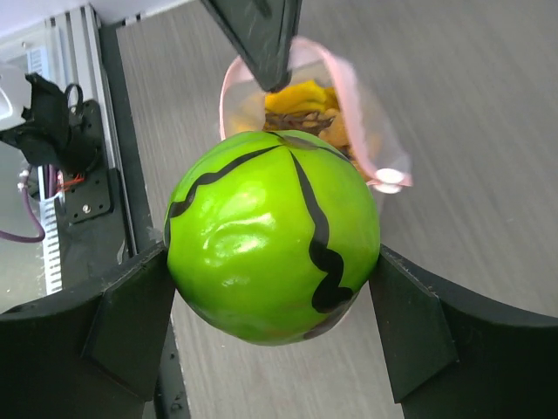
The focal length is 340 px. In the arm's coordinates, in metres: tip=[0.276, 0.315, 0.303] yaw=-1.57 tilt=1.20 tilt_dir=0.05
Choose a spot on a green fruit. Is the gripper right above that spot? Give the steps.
Green fruit: at (272, 227)
Spot straight below the gripper: (273, 250)
Error right in the image: about 0.007 m
Error up in the image: about -0.005 m (measured in the arm's xy plane; from this camera angle, the point appears above the landing spot)
Image right, in the arm's axes = (cos(yaw), sin(yaw)) = (cos(-1.57), sin(-1.57)) = (0.001, -1.000)
Image up, in the arm's axes = (-sin(yaw), cos(yaw)) = (1.000, 0.001)
Move = error right * image right + error up * image up = 0.007 * (0.001, -1.000) + (-0.005) * (1.000, 0.001) = (-0.005, -0.007) m
Goal = tip + move = (0.276, 0.315) + (-0.005, -0.007) = (0.271, 0.308) m
Distance to move = sqrt((-0.005)^2 + (-0.007)^2) = 0.009 m
Lined up (within 0.02 m)? 0.009 < 0.02, so yes
